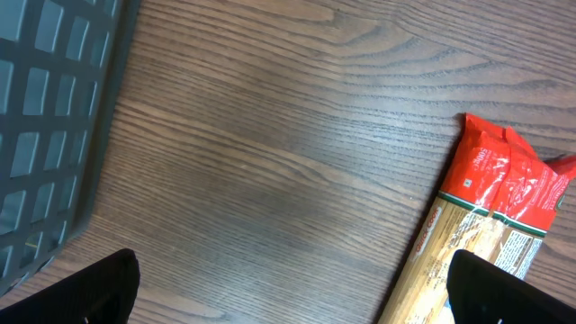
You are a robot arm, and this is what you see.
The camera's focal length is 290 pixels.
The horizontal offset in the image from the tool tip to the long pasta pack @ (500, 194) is one hundred fifty-nine millimetres right.
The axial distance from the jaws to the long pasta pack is one hundred fourteen millimetres.
